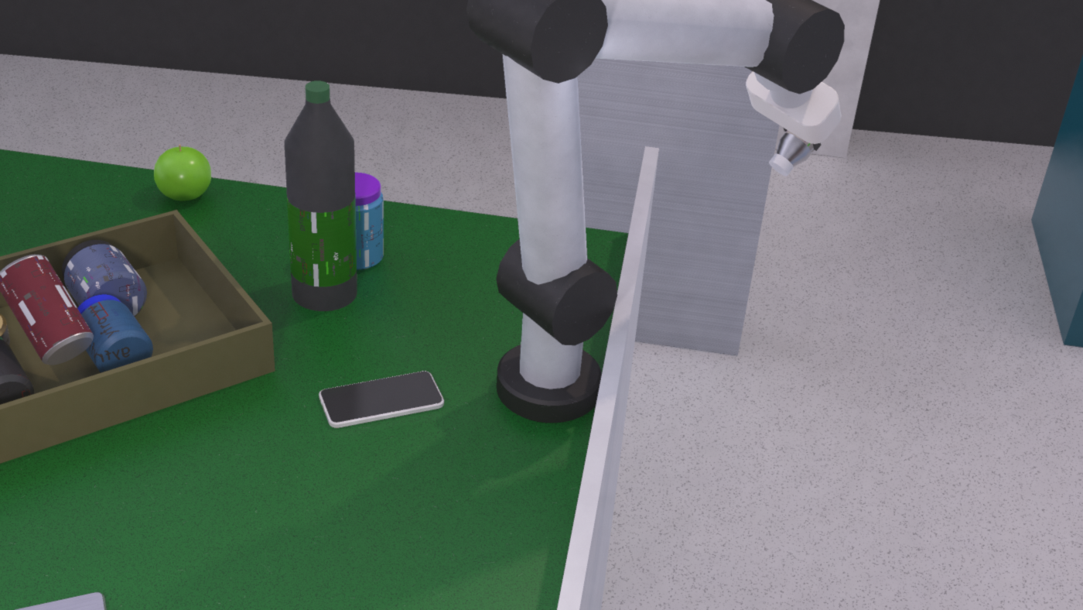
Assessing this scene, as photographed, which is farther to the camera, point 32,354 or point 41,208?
point 41,208

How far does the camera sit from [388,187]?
3702mm

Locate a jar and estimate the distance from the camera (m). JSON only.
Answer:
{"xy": [114, 334], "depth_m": 1.678}

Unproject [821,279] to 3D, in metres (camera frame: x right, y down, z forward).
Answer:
(0.697, -0.063, 3.470)

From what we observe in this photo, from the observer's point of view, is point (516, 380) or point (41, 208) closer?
point (516, 380)

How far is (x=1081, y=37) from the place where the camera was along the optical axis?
3.921 meters

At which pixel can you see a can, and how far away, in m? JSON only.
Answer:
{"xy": [44, 310], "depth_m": 1.643}

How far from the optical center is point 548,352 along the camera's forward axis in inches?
65.85

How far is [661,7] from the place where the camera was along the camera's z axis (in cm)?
145.5

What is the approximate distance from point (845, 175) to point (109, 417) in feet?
8.826

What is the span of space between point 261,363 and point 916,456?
168.1cm

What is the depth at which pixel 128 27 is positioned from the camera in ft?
13.493

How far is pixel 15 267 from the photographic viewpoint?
1653 millimetres

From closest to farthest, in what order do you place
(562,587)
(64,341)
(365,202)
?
(562,587), (64,341), (365,202)

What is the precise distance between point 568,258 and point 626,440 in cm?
138.7

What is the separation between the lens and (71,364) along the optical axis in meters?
1.736

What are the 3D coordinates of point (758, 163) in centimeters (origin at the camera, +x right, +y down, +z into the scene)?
(45.2, -29.4, 290.0)

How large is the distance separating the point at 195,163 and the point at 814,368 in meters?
1.643

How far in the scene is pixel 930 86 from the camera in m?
4.039
